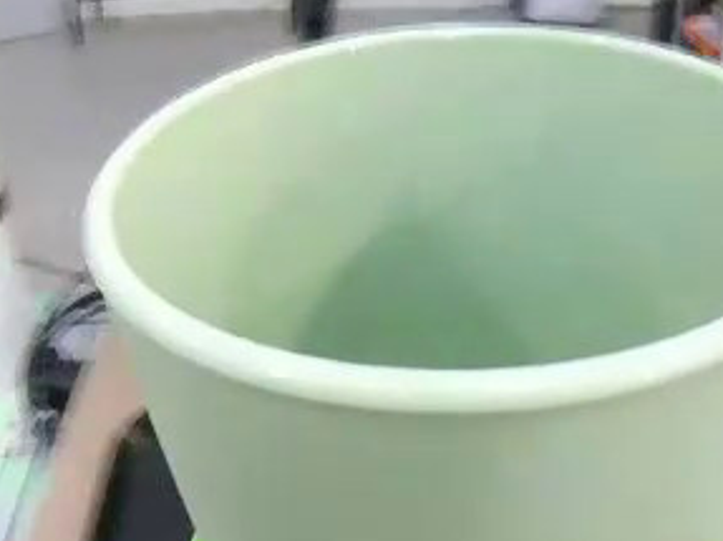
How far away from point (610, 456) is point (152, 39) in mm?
4020

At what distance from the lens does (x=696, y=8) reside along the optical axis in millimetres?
3163

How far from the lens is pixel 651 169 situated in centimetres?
11.7

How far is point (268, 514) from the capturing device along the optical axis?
0.259ft

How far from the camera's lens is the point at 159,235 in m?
0.105

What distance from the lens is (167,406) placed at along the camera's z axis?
0.082 m

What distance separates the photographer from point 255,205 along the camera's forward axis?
12.2 centimetres

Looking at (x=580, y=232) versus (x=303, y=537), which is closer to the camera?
(x=303, y=537)

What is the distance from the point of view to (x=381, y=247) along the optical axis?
13.5 cm

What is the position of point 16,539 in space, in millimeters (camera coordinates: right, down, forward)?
(-289, 219, 700)

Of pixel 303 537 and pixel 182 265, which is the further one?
pixel 182 265

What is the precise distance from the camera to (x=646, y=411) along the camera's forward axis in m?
0.064

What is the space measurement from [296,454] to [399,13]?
4097 millimetres

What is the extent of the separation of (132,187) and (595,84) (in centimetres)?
6.2

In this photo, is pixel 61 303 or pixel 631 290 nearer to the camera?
pixel 631 290

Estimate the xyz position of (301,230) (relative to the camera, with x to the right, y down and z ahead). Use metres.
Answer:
(-0.009, -0.006, 0.128)

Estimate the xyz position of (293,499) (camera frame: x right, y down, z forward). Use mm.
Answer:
(-6, 19, 75)

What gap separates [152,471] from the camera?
1.841ft

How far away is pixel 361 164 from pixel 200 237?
2.7 cm

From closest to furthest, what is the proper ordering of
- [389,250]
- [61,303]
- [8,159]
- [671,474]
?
[671,474] → [389,250] → [61,303] → [8,159]

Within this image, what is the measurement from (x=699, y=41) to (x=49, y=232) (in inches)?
88.82

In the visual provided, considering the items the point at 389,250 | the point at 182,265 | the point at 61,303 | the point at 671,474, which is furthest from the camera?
the point at 61,303
